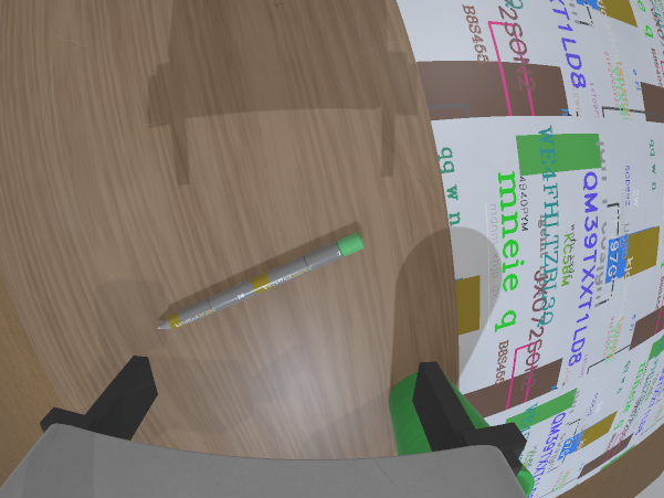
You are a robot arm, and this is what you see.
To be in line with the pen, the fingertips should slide 1.4 centimetres to the left.
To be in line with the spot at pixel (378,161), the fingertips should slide 4.5 centimetres to the right.
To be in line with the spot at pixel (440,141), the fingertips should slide 8.0 centimetres to the right.
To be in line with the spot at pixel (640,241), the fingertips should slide 29.1 centimetres to the right.
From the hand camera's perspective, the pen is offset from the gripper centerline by 1.1 centimetres up.
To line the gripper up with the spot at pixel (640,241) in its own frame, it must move 3.6 centimetres up.
